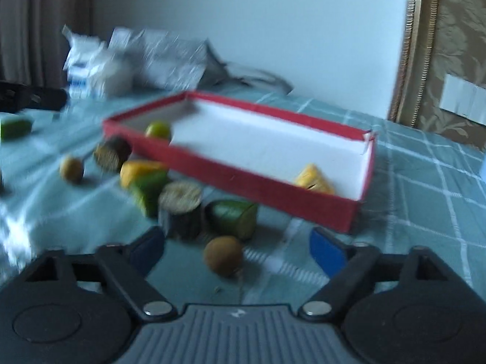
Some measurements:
width of the brown round fruit seen at [223, 255] (cm)?
2.8
Ranking the green round fruit seen at [158, 130] and the brown round fruit seen at [223, 255] by distance from the camera, which comes out farther?
green round fruit
